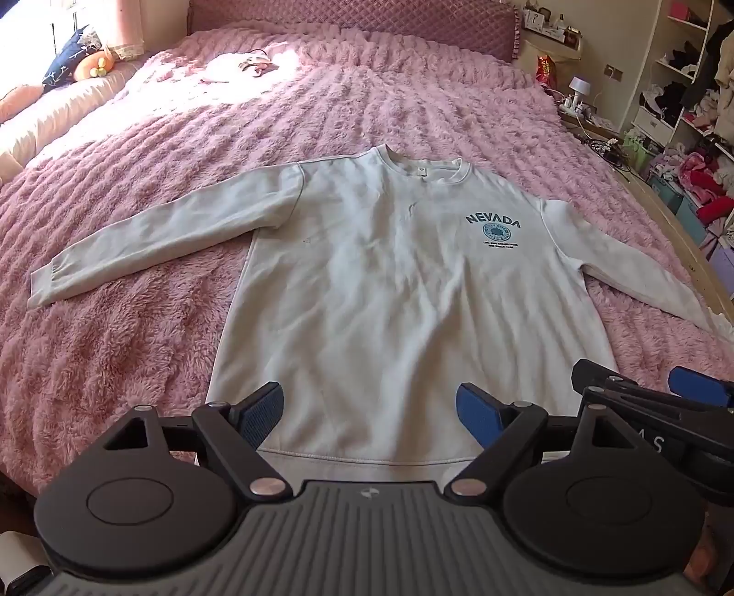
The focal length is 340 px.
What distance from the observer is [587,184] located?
691mm

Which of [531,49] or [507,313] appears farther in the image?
[531,49]

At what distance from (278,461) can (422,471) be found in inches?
5.07

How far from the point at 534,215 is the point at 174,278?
1.929ft

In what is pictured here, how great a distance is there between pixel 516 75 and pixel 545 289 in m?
1.46

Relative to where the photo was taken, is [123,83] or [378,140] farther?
[123,83]

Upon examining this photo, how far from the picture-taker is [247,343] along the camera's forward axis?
0.34 meters

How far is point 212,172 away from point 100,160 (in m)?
0.37

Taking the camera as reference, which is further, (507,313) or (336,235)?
(336,235)

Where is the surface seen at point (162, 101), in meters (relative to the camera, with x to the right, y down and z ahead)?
(-0.709, -0.707, 0.867)

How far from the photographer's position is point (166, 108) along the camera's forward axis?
0.81 m

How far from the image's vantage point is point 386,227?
1.583 ft

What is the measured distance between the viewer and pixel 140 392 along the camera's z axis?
285 millimetres

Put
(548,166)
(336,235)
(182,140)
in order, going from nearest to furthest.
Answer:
(336,235)
(182,140)
(548,166)

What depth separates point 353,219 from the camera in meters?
0.49

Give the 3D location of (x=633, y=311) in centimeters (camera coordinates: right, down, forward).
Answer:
(42.2, 0.9, 42.3)

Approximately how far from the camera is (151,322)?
0.34 metres

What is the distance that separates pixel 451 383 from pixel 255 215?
333 mm

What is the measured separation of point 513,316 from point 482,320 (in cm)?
4.5

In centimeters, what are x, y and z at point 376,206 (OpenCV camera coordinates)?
(1.4, -15.2, 51.1)

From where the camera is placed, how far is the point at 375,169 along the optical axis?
582 millimetres

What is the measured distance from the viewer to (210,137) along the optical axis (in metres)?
0.66

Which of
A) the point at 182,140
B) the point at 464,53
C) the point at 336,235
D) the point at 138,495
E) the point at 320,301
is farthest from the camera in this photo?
the point at 464,53
